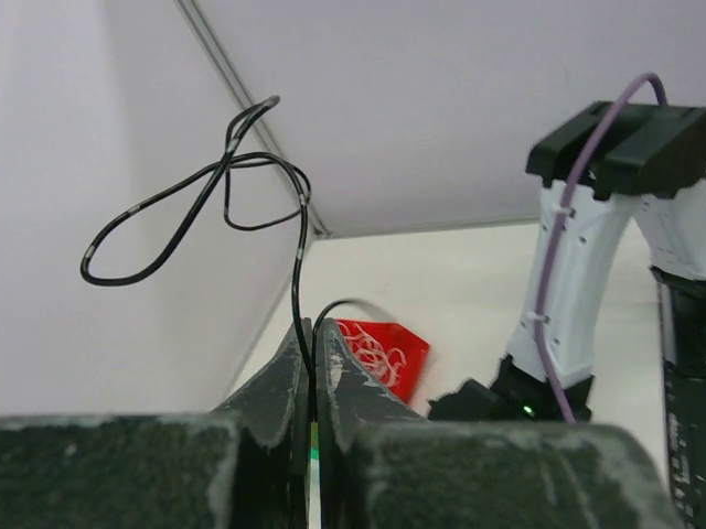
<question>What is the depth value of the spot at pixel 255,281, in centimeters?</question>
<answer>About 104.1cm from the camera.</answer>
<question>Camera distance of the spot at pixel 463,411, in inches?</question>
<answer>Its depth is about 16.3in.</answer>
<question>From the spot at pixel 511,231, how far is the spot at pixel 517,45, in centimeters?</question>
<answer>Just about 32.8cm.</answer>
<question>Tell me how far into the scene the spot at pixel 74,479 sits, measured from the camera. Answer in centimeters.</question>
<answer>2.9cm, roughly.</answer>
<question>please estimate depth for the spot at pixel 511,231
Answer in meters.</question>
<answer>Approximately 0.932m.</answer>
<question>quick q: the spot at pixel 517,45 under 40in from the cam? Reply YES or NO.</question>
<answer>YES</answer>
